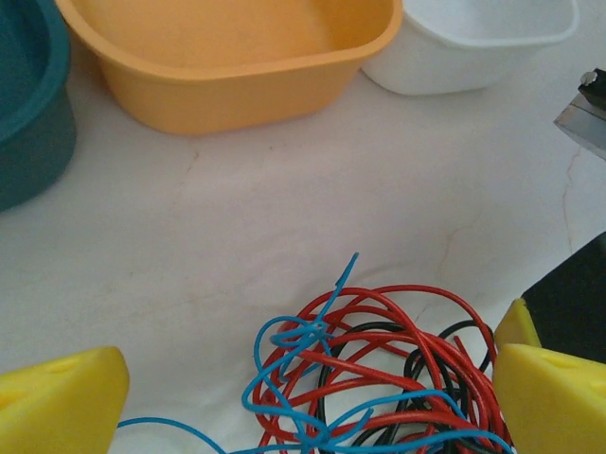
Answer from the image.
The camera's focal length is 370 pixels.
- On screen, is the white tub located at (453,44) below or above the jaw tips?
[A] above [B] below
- A
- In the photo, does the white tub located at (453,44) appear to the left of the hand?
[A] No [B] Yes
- A
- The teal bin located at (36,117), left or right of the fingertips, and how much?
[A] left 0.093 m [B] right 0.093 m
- A
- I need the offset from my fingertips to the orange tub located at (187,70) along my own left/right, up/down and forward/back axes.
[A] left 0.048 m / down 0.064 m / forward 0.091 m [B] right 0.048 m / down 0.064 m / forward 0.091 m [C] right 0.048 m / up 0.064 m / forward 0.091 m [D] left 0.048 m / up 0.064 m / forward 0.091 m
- D
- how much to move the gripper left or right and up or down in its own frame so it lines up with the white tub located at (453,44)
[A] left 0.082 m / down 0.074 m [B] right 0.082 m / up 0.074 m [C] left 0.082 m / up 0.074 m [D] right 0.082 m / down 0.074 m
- B
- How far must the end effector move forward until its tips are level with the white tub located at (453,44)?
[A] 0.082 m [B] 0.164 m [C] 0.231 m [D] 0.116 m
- B
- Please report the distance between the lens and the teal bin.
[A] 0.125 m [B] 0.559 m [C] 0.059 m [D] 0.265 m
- A
